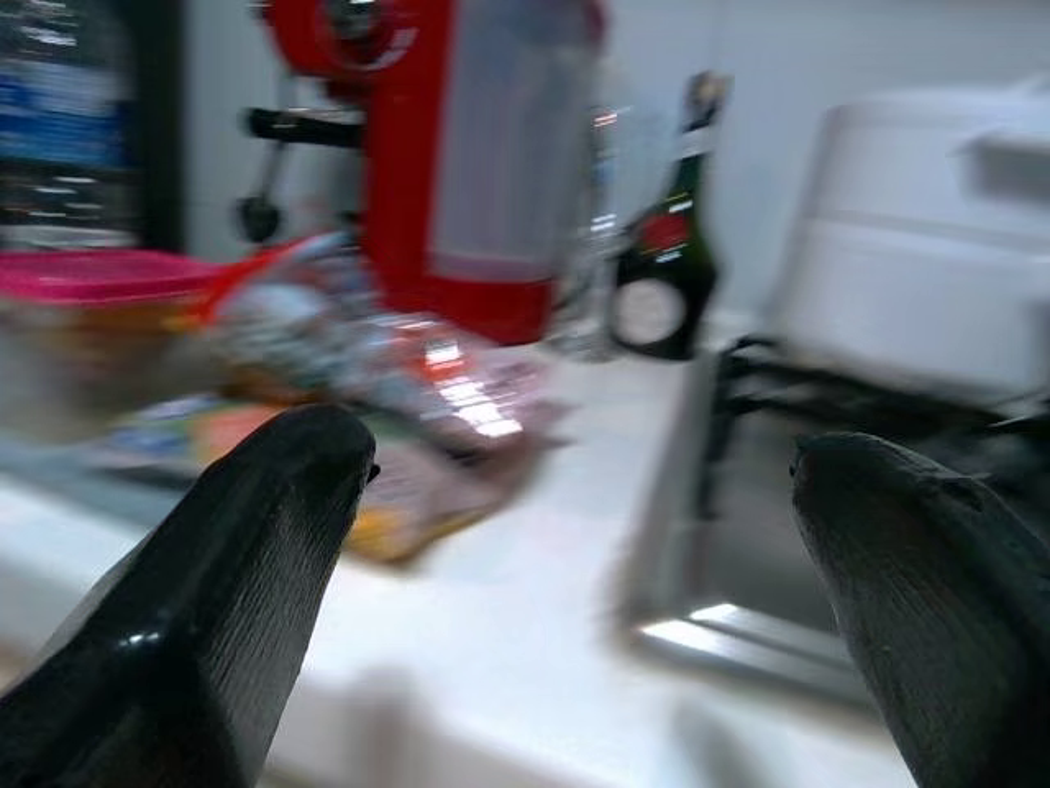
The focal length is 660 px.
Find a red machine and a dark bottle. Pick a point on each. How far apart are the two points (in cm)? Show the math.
Red machine: pixel (471, 89), depth ≈ 47.4 cm
Dark bottle: pixel (665, 270), depth ≈ 55.6 cm
Offset across the image ≈ 19.4 cm
Depth offset = 55.6 - 47.4 = 8.2 cm
Distance = √(offset across the image² + depth offset²) = √(19.4² + 8.2²) = 21.1 cm
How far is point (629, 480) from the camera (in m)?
0.309
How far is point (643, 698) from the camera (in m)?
0.180
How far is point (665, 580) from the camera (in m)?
0.220
